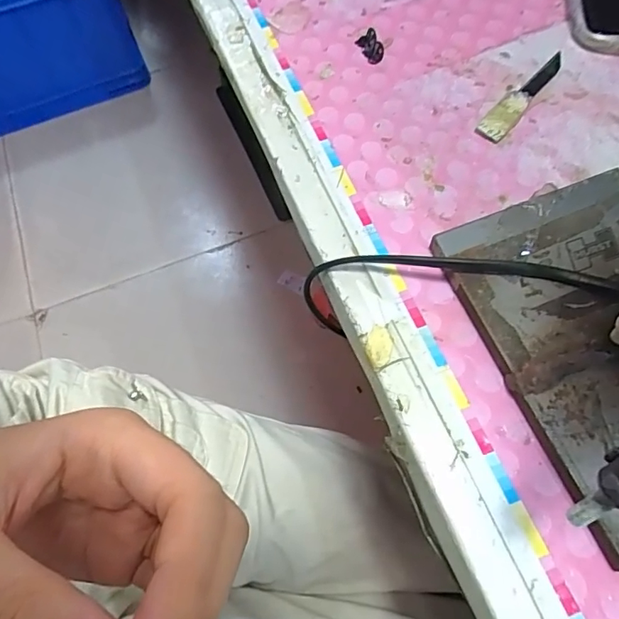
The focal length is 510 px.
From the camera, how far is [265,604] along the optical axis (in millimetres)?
417

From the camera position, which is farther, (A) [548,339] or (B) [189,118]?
(B) [189,118]

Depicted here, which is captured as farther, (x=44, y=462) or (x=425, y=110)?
(x=425, y=110)

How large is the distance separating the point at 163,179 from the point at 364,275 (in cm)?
113.8

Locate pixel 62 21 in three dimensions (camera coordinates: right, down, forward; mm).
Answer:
(-568, -661, 1167)

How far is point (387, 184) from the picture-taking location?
0.27 m

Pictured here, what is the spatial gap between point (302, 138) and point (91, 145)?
1.21 metres

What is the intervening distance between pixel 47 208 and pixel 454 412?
1247 millimetres

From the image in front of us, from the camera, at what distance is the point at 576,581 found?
18.5 centimetres

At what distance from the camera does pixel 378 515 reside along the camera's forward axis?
0.41m

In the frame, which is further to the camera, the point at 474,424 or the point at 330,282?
the point at 330,282

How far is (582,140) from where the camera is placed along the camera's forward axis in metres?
0.28

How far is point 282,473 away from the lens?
0.40 m

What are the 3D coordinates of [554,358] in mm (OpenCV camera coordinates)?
(102, 20, 211)

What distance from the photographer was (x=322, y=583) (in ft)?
1.41

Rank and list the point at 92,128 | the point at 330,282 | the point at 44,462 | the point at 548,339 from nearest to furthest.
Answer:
the point at 44,462 < the point at 548,339 < the point at 330,282 < the point at 92,128

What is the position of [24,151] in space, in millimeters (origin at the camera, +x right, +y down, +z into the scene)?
(-721, -400, 1286)

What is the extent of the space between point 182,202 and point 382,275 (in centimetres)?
106.2

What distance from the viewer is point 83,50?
48.37 inches

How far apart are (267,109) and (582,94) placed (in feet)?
0.59

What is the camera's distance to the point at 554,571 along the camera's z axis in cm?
18.7

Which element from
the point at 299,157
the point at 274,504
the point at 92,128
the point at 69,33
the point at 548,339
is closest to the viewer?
the point at 548,339
